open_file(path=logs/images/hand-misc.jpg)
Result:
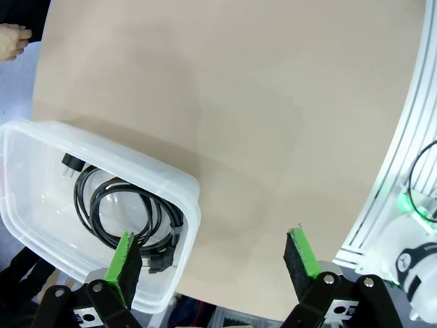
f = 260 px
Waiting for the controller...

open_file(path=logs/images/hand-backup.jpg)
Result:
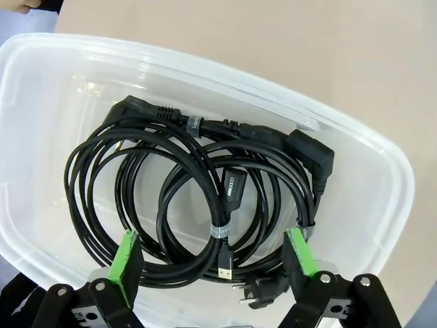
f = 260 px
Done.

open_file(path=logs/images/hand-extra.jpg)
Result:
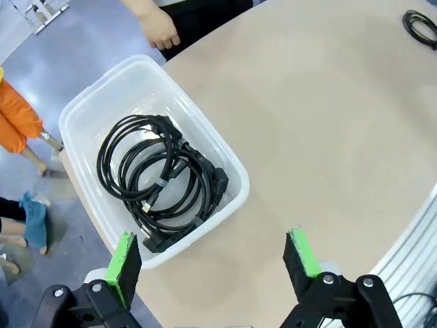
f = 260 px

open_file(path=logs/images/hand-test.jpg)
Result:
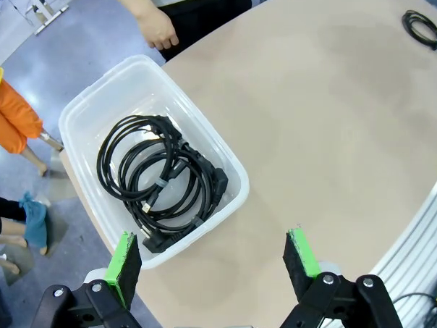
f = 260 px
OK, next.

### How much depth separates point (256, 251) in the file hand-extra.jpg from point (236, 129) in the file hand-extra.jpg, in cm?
7.6

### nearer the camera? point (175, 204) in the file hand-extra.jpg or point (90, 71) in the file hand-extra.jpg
point (175, 204) in the file hand-extra.jpg

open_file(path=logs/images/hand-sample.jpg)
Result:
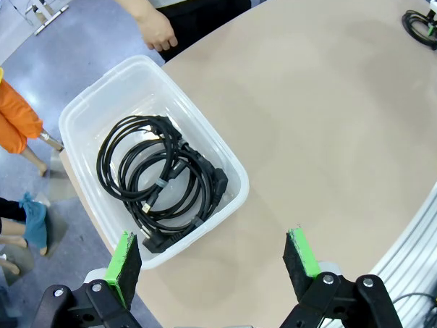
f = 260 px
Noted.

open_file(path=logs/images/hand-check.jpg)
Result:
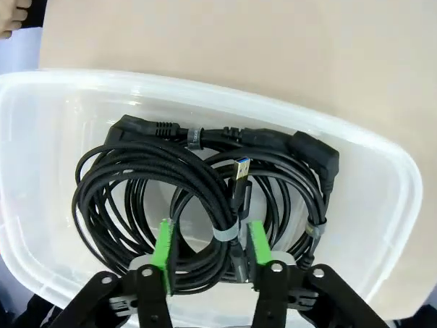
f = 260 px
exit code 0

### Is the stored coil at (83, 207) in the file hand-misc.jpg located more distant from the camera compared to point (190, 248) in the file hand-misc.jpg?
Yes.

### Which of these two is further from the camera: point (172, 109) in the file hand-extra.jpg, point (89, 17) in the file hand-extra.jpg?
point (89, 17) in the file hand-extra.jpg

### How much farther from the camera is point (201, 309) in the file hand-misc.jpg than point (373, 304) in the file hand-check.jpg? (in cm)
118.3

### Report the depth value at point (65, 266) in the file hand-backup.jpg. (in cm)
20.7

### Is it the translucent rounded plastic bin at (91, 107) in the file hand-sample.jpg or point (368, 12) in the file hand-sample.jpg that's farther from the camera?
point (368, 12) in the file hand-sample.jpg

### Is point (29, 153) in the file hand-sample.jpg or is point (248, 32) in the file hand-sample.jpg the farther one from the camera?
point (29, 153) in the file hand-sample.jpg

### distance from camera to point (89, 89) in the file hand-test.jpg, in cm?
43.5

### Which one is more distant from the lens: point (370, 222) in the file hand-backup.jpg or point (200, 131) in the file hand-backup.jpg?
point (370, 222) in the file hand-backup.jpg

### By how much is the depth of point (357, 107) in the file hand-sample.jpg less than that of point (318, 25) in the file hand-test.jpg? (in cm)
8.3

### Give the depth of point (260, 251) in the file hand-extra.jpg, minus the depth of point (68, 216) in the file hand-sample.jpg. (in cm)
-102.5

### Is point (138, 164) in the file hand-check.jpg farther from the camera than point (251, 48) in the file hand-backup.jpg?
No.

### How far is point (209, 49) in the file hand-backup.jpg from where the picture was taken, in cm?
24.1

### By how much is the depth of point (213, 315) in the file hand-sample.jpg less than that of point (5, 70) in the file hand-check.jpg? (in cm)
77.6

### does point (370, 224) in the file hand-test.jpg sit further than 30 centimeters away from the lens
Yes.

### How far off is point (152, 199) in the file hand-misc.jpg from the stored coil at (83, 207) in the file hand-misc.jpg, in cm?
13.0

